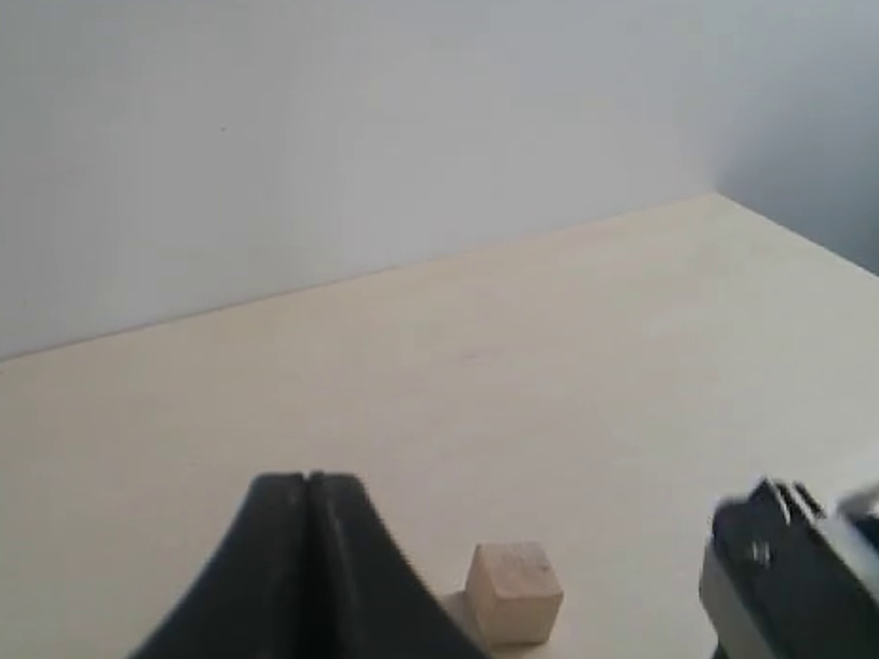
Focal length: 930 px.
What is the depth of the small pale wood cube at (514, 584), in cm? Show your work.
Physical size ≈ 5.3 cm
Edges: (514, 544), (514, 642)
Size in pixels = 642 − 544 = 98 px
Depth = focal length × physical size / size in pixels = 930 × 5.3 / 98 = 50.3 cm
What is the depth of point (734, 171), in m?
1.046
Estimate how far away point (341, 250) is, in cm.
81.1
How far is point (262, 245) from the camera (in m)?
0.761
